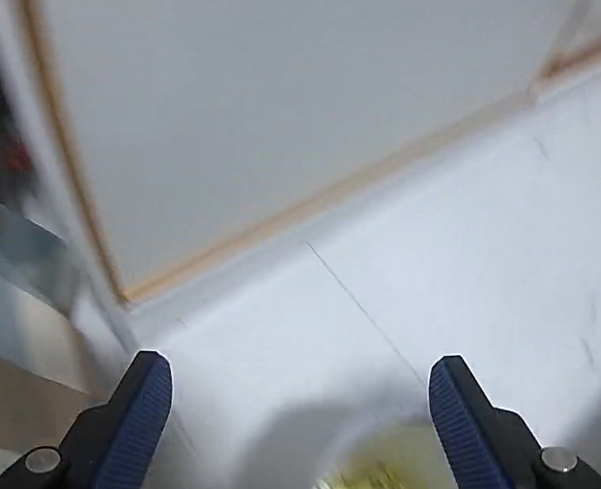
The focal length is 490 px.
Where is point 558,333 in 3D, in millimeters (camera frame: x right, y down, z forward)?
(421, 144, 708)

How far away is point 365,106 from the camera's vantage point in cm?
51.2

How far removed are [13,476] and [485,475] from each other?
0.086 metres

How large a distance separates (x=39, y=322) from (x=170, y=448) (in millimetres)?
340

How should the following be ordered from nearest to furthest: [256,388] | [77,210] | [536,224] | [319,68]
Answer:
1. [77,210]
2. [319,68]
3. [256,388]
4. [536,224]

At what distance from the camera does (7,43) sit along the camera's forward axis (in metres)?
0.211

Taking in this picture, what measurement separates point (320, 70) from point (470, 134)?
0.488 metres

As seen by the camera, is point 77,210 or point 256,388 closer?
point 77,210

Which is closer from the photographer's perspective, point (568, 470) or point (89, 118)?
point (568, 470)

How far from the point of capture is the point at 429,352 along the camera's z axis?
0.662 meters

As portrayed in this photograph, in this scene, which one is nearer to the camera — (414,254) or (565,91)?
(414,254)

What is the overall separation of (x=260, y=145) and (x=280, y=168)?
6.0 cm

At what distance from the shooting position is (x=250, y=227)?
572mm

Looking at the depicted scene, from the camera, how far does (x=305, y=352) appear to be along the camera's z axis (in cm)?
63.7

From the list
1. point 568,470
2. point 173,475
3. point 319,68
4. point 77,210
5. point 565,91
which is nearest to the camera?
point 568,470

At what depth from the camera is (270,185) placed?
0.520m

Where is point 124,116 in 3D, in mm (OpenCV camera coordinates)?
(-121, -88, 313)

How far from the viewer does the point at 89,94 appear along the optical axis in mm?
277

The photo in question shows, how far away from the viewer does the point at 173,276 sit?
53.2 centimetres

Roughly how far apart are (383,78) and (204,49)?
23.7 centimetres

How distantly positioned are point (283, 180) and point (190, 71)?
0.223 metres

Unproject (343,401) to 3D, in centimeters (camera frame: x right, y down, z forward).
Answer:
(5.6, 20.3, 60.9)

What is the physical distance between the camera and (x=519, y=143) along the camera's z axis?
93.4 centimetres
